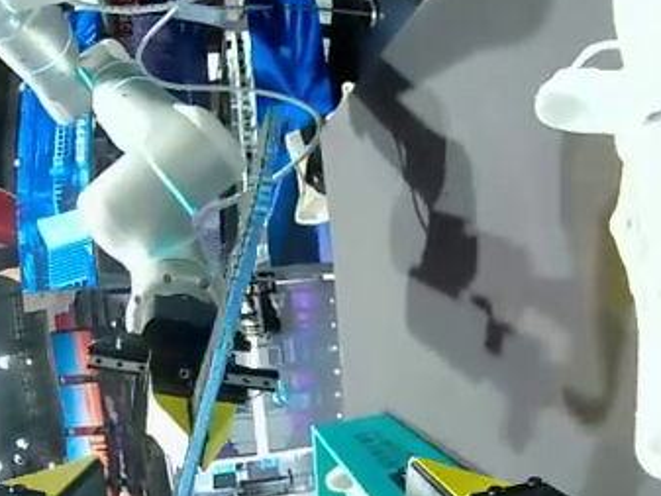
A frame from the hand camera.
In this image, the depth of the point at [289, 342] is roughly 5.153 m.
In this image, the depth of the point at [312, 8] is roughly 2.442 m.
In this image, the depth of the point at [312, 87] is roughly 2.466 m.
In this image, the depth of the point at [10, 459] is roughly 4.134 m.
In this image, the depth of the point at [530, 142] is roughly 0.348 m.
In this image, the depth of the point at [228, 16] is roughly 2.260 m.
